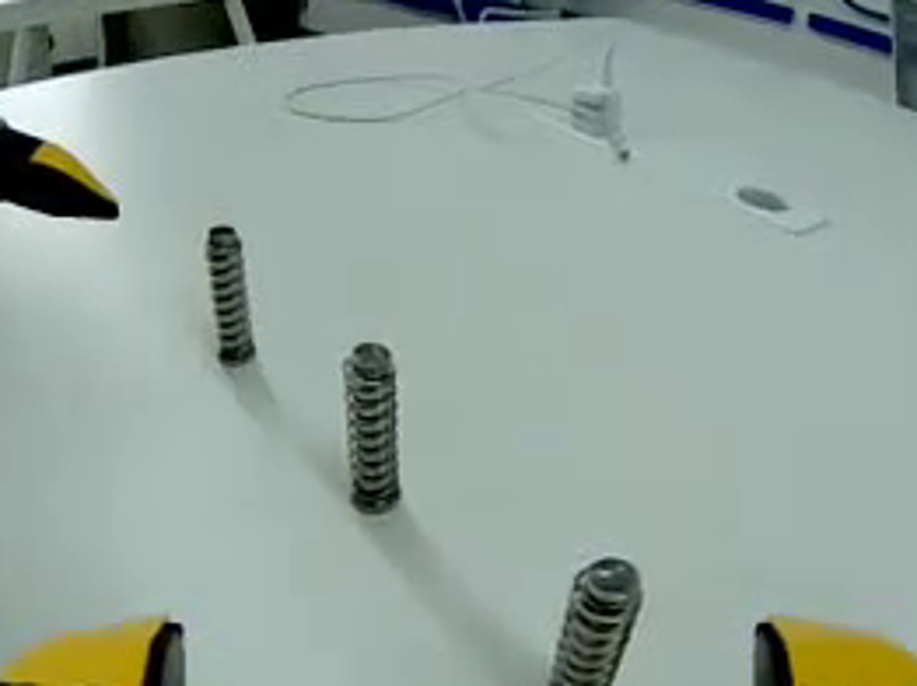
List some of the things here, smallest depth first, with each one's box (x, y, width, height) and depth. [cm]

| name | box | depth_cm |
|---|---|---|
| metal spring | [343, 343, 56, 171] | 20.7 |
| metal spring | [206, 224, 50, 144] | 27.8 |
| white power adapter | [570, 84, 60, 77] | 58.7 |

